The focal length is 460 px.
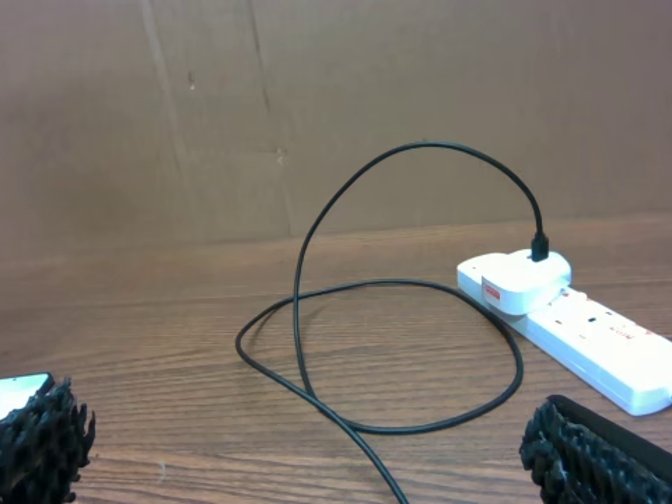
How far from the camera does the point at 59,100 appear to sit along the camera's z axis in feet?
2.03

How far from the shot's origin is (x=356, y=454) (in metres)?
0.31

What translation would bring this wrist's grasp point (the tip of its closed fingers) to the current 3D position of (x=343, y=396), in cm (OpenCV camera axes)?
(1.0, 8.0, 26.5)

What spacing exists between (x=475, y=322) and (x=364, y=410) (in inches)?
5.72

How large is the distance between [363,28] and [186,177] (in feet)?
1.02

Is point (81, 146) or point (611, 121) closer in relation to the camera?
point (611, 121)

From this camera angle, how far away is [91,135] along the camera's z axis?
24.97 inches

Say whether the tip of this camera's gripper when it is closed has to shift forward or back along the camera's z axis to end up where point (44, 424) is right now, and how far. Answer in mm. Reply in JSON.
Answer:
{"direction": "back", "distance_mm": 18}

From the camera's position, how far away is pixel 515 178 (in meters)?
0.36

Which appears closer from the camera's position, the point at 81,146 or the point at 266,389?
the point at 266,389

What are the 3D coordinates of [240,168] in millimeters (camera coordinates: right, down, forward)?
(-134, -116, 629)

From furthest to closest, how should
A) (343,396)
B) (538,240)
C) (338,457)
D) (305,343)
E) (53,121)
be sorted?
(53,121)
(305,343)
(538,240)
(343,396)
(338,457)

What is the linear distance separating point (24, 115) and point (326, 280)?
0.51 metres

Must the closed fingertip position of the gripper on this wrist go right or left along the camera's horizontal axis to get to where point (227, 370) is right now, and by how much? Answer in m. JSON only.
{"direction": "left", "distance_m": 0.094}

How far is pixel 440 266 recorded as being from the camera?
0.53m

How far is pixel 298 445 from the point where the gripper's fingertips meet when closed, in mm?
250

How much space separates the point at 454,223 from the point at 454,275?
0.455 ft

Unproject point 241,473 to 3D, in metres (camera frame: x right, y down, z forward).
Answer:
(-0.064, 0.150, 0.305)

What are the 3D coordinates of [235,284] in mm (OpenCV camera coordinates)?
(-122, 40, 550)

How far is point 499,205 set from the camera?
606 millimetres

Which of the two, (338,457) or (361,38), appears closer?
(338,457)

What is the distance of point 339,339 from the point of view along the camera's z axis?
426 millimetres

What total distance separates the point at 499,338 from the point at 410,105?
31.0 cm

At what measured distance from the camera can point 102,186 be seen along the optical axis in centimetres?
66.6

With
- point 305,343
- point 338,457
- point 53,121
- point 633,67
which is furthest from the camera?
point 53,121

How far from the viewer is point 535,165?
581mm

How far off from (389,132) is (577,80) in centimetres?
22.2
